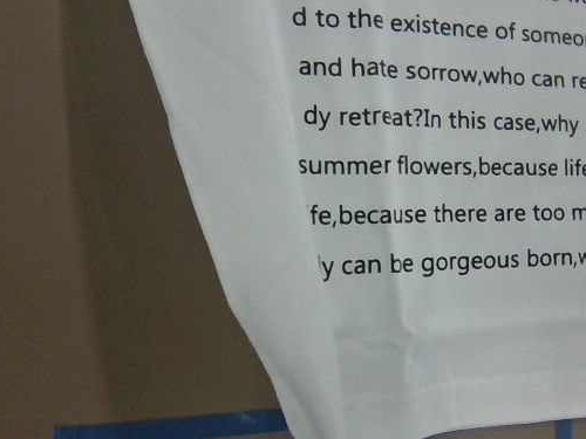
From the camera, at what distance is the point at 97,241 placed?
223mm

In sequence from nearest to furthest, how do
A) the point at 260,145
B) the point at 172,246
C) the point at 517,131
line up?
the point at 260,145 < the point at 172,246 < the point at 517,131

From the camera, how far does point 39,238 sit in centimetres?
21.8

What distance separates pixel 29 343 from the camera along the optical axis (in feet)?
0.713

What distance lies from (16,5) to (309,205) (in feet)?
0.469

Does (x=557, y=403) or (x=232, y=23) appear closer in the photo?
(x=232, y=23)

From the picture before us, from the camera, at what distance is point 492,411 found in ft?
0.836

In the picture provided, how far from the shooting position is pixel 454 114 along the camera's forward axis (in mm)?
249

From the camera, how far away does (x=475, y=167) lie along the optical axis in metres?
0.251

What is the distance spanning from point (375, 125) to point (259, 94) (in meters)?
0.062

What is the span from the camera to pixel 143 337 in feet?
0.741

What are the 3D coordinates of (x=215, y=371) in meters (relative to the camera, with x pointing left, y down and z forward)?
(0.033, 0.064, 0.232)

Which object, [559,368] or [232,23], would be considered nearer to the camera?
[232,23]

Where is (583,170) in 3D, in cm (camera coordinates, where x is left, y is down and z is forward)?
(-14.2, -2.4, 26.3)

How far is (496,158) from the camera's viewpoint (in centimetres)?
25.4

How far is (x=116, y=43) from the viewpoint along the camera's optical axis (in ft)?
0.740

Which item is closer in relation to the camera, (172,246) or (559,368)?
(172,246)

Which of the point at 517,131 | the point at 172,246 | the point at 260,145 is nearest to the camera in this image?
the point at 260,145

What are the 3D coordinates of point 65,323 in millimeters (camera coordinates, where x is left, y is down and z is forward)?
(90, 41, 220)

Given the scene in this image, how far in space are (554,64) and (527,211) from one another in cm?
7.3

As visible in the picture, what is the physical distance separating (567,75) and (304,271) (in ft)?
0.573

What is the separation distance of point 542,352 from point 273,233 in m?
0.157

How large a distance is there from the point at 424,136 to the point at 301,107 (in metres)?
0.058
